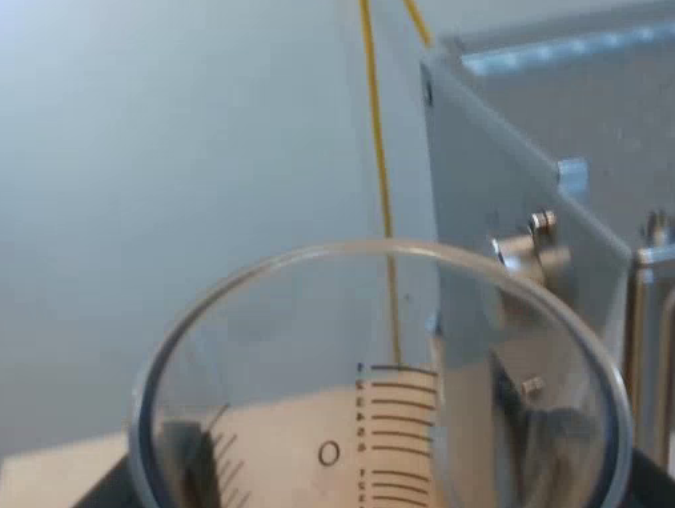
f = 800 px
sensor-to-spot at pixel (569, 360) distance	9.7 centimetres.
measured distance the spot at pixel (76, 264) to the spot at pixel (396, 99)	48.3 centimetres.
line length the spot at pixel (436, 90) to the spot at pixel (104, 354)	88.0 centimetres.
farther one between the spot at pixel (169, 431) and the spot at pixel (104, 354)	The spot at pixel (104, 354).
